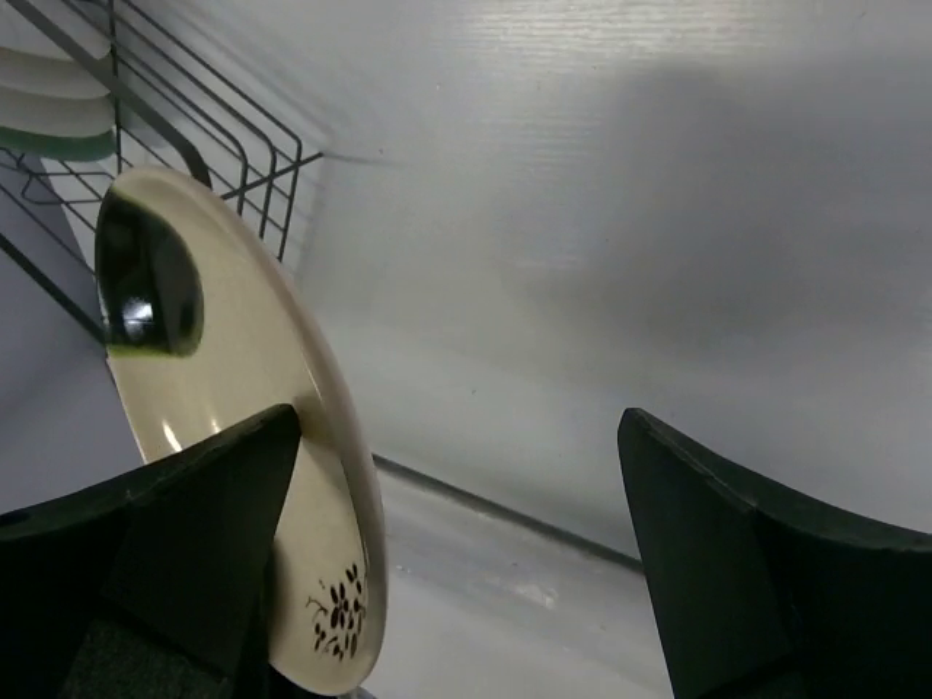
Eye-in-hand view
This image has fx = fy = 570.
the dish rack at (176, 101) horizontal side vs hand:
left
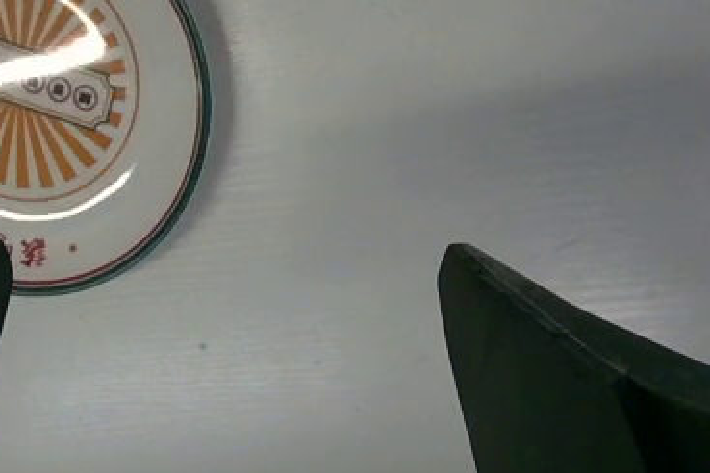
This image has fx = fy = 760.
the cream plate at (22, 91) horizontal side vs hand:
left
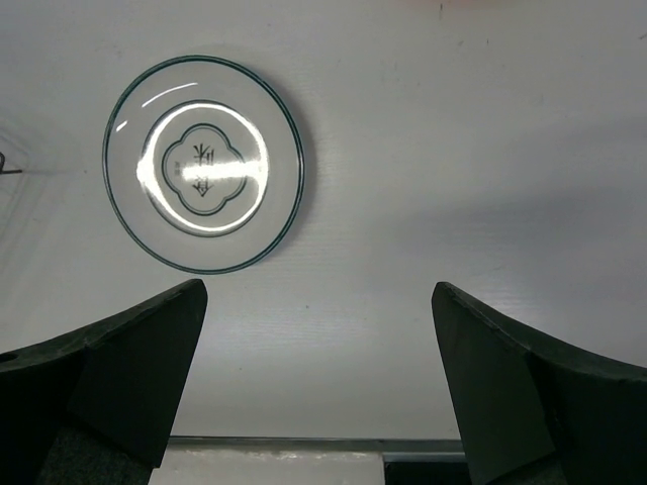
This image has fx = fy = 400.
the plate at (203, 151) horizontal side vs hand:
left
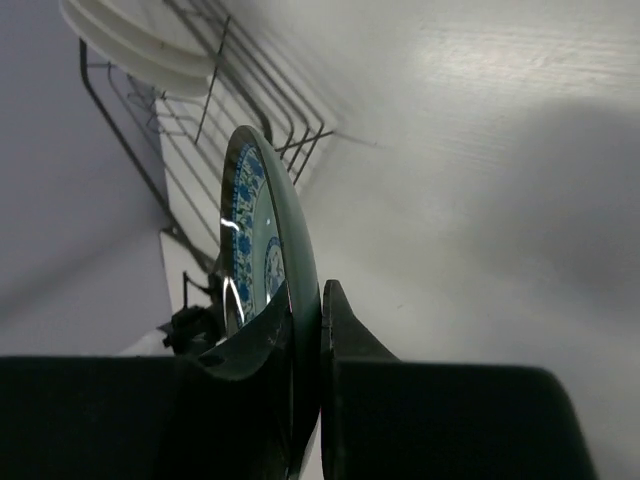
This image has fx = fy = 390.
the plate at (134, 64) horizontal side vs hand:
left
